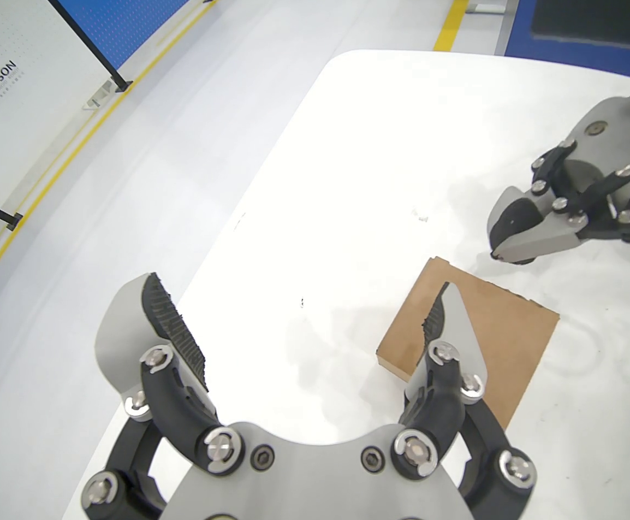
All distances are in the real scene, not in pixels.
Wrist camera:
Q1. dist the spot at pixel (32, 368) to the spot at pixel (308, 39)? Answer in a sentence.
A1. distance from the spot at pixel (32, 368) to the spot at pixel (308, 39) is roughly 256.8 cm

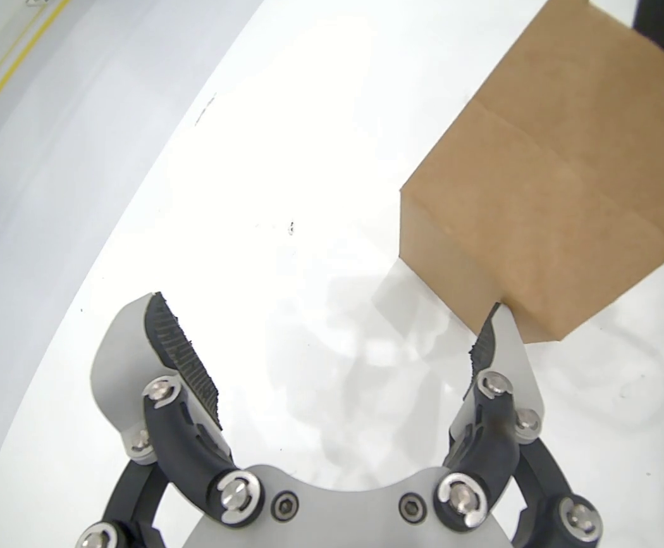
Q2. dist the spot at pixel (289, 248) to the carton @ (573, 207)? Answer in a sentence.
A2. distance from the spot at pixel (289, 248) to the carton @ (573, 207) is roughly 16.6 cm

